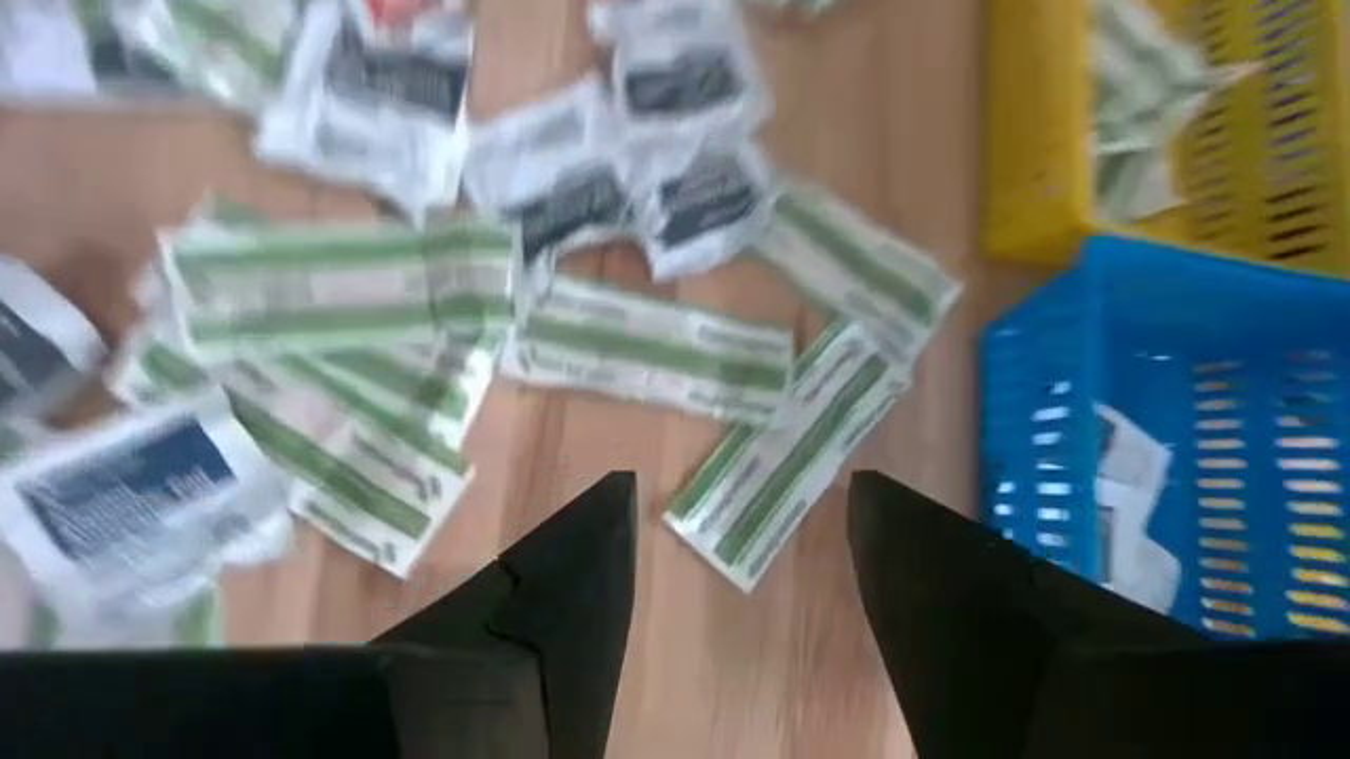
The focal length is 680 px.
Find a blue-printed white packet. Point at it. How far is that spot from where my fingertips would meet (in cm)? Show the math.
Where the fingertips would meet: pixel (754, 494), depth ~ 10.9 cm
Blue-printed white packet: pixel (129, 502), depth ~ 15.8 cm
Ahead = object depth - fingertip depth = 15.8 - 10.9 = 4.9 cm
Right of the fingertips ~ -14.1 cm
Down from the fingertips ~ 1.1 cm
Total distance = sqrt(ahead**2 + right**2 + down**2) = sqrt(4.9**2 + (-14.1)**2 + 1.1**2) = 15.0 cm
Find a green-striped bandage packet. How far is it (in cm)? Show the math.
Location: (606, 340)
Opposite edges: (524, 326), (789, 375)
Span in the image = sqrt((789 - 524)**2 + (375 - 326)**2) = 269 px
Physical span ~ 8.2 cm
Depth = focal length * physical span / span in the image = 680 * 8.2 / 269 = 20.7 cm
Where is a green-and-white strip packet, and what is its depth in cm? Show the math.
Location: (766, 475)
Opposite edges: (704, 555), (876, 347)
Span in the image = sqrt((876 - 704)**2 + (555 - 347)**2) = 270 px
Physical span ~ 8.6 cm
Depth = focal length * physical span / span in the image = 680 * 8.6 / 270 = 21.7 cm
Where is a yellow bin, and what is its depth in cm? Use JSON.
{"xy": [1258, 154], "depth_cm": 24.3}
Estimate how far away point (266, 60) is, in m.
0.182
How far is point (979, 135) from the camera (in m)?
0.249
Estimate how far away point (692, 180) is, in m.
0.212
